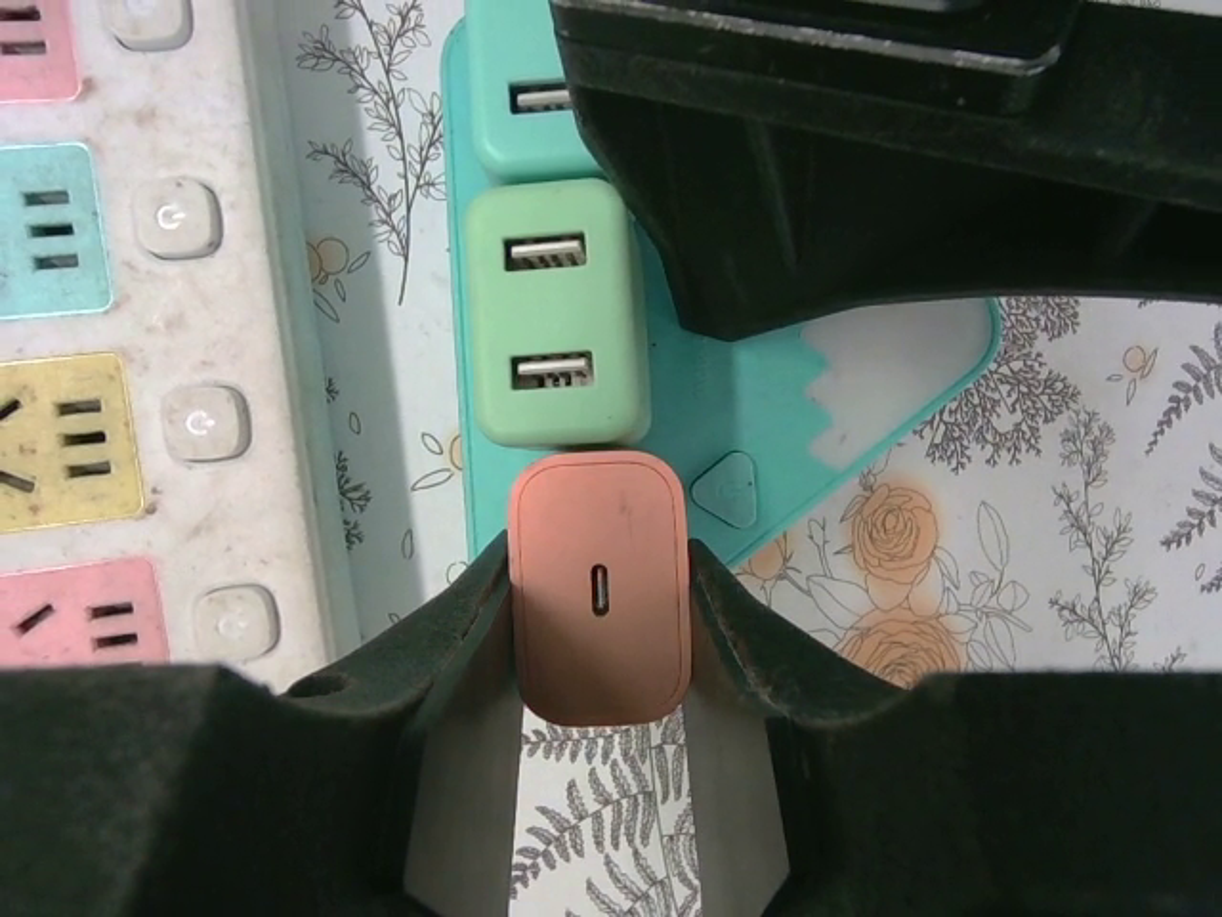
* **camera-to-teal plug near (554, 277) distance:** 0.11m
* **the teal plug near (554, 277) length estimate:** 0.04m
